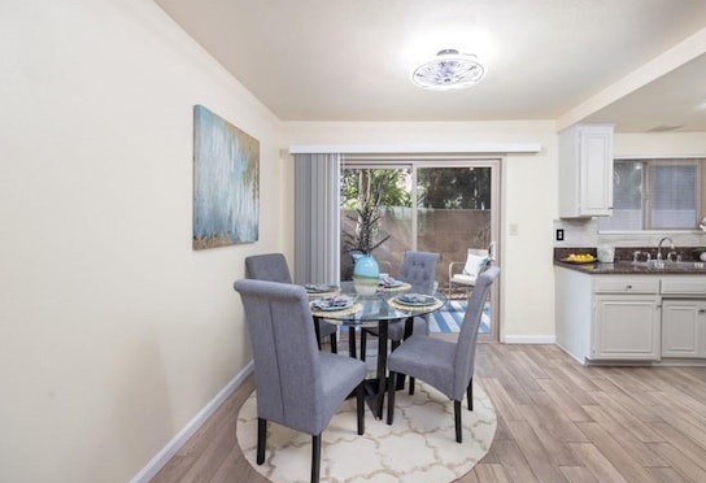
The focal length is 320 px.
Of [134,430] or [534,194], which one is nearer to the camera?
[134,430]

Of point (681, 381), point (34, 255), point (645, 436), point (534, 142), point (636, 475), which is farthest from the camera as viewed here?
point (534, 142)

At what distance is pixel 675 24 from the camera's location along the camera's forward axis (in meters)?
1.60

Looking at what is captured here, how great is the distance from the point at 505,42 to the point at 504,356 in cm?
275

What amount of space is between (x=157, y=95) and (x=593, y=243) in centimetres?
408

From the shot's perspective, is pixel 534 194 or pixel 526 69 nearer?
pixel 526 69

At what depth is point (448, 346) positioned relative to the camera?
7.01 ft

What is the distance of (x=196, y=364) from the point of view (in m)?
2.12

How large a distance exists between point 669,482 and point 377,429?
1.54 m

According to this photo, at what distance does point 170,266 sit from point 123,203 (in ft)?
1.51

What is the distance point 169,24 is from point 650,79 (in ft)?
10.0

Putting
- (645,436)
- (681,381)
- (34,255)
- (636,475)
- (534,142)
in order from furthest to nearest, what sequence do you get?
1. (534,142)
2. (681,381)
3. (645,436)
4. (636,475)
5. (34,255)

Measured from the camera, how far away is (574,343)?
9.89 ft

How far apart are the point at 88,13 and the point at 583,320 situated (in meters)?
3.97

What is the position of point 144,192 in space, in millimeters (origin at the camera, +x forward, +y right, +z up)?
(1631, -1020, 246)

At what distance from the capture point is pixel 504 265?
134 inches

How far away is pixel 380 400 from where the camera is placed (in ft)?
7.03

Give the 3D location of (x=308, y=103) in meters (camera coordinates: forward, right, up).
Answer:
(2.96, -0.40, 1.30)

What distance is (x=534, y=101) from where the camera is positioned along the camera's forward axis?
2758 millimetres

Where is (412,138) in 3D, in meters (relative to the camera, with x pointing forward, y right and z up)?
(3.42, 0.67, 1.15)

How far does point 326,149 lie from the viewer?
336 cm

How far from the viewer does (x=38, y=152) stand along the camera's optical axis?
1.15m

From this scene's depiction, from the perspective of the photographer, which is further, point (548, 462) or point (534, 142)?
point (534, 142)
